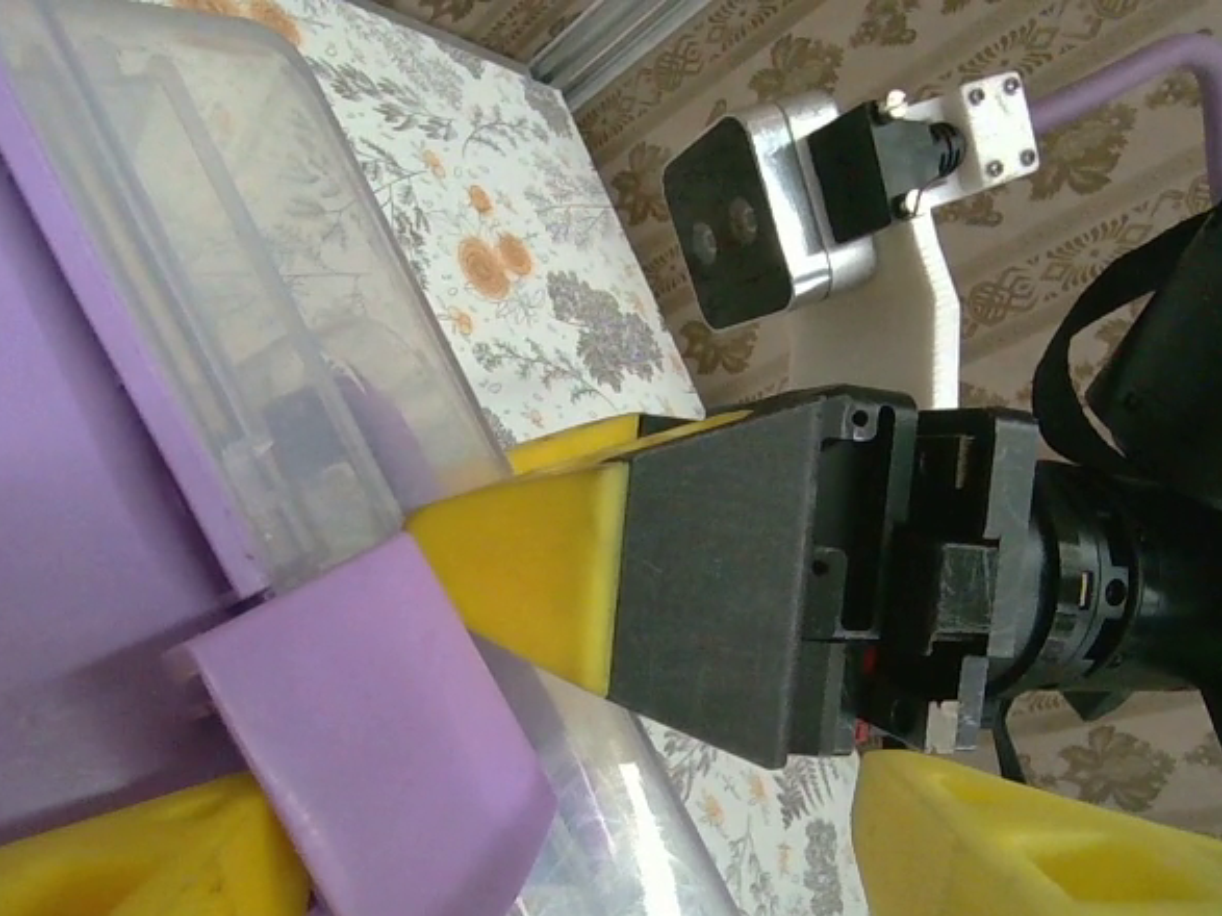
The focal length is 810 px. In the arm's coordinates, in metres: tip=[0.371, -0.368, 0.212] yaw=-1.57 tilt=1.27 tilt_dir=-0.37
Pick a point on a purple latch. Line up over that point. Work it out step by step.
Purple latch: at (377, 729)
Going straight down, the gripper lands at: (511, 818)
Gap right in the image ≈ -0.021 m
Gap up in the image ≈ 0.005 m
Image right, in the arm's axes = (cos(yaw), sin(yaw)) = (cos(-1.57), sin(-1.57)) = (0.001, -1.000)
Image up, in the arm's axes = (-sin(yaw), cos(yaw)) = (1.000, 0.001)
Move = gap right * image right + gap up * image up = -0.021 * (0.001, -1.000) + 0.005 * (1.000, 0.001) = (0.005, 0.021) m
Goal = tip + move = (0.371, -0.368) + (0.005, 0.021) = (0.376, -0.347) m
Length of the move = sqrt(0.005^2 + 0.021^2) = 0.022 m
Lined up already (within 0.02 m)? 0.022 >= 0.02, so no
